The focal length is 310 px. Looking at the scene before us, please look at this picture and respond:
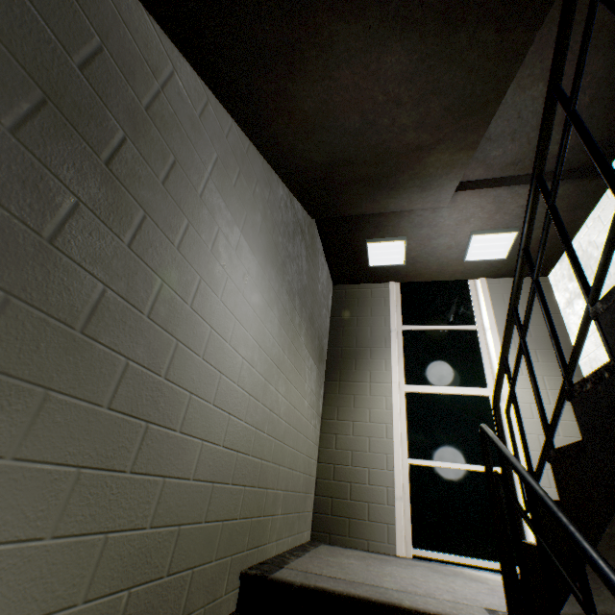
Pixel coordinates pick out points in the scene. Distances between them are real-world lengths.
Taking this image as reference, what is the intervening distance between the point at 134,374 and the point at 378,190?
2.59 metres

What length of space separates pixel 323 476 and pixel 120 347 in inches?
128

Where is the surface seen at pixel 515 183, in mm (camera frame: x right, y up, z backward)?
(2138, 1279, -3160)

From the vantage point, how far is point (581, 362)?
354 centimetres

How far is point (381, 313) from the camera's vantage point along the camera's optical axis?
4527 millimetres

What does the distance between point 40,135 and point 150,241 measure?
426 millimetres

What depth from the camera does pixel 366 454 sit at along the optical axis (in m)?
3.61

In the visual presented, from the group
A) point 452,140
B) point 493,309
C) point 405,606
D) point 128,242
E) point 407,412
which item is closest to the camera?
point 128,242

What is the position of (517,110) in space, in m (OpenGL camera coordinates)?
(1.94, 1.83, -2.84)

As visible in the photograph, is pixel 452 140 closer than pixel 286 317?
Yes

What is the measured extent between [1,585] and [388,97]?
231 cm

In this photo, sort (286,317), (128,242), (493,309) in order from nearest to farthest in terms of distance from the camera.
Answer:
1. (128,242)
2. (286,317)
3. (493,309)

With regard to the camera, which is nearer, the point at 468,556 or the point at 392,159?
the point at 392,159

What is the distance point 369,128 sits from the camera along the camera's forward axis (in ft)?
6.34

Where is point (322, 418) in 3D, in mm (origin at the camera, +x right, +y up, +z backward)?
(191, -1420, -3934)

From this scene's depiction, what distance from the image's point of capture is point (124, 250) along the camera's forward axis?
1.05m

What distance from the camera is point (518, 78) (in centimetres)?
274

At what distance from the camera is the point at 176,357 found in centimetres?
130

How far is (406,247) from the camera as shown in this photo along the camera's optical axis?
13.4 ft

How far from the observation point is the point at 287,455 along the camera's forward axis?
8.71ft

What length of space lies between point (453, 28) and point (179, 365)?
181 cm

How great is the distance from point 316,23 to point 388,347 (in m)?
3.60

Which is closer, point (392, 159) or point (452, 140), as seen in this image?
point (452, 140)
